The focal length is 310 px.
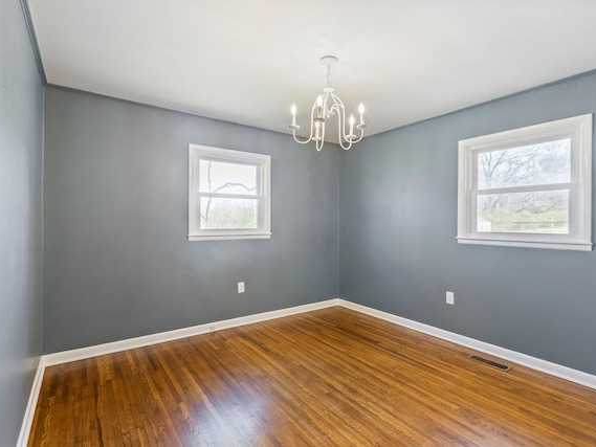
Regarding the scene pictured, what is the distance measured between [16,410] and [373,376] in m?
2.25

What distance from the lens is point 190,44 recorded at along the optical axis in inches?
83.1

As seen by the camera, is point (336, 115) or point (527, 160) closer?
point (527, 160)

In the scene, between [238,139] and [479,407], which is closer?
[479,407]

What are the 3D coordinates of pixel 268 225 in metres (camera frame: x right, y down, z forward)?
(-0.37, 0.03, 4.01)

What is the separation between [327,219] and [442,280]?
71.2 inches

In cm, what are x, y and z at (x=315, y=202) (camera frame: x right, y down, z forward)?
(26, -30, 447)

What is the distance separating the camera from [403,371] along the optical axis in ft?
8.54

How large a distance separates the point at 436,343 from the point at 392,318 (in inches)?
28.9

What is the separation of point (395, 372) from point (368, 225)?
2037 mm

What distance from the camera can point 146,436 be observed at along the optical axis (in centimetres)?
185

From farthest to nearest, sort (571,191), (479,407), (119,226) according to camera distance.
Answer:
(119,226) > (571,191) > (479,407)

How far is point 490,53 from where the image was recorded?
215 centimetres

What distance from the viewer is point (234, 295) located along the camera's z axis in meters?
3.74

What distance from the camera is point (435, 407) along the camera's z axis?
6.83 feet

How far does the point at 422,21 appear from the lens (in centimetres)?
183

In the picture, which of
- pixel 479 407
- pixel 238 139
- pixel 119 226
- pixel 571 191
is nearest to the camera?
pixel 479 407

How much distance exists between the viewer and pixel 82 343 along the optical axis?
2.87 m

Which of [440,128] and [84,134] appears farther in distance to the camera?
[440,128]

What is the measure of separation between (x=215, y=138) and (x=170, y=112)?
52 cm

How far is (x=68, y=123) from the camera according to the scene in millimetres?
2806

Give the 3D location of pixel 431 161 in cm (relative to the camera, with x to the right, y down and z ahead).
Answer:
(150, -69, 349)

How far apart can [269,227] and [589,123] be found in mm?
3195
